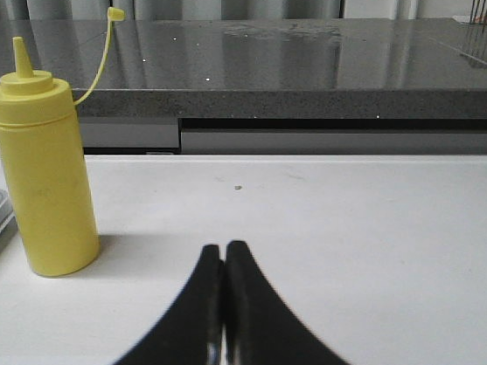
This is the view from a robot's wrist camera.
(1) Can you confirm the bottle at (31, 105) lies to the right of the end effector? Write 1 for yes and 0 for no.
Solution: 0
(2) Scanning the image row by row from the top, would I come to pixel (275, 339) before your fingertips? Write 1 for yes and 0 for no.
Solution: 0
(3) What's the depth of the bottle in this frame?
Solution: 31.1 cm
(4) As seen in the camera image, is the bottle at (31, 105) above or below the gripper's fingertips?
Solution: above
